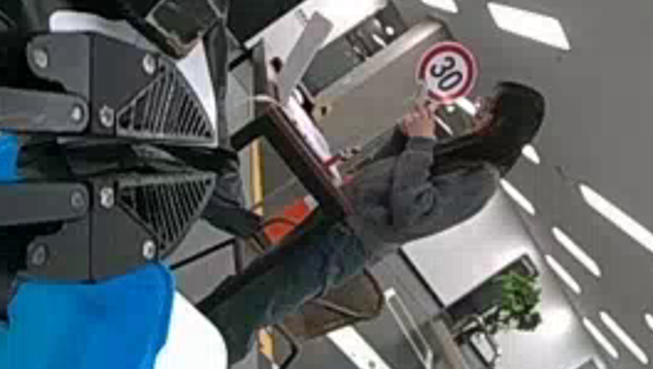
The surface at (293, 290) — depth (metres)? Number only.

1.52

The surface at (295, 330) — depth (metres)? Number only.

2.08

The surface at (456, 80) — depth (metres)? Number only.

3.92

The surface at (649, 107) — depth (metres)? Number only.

3.41

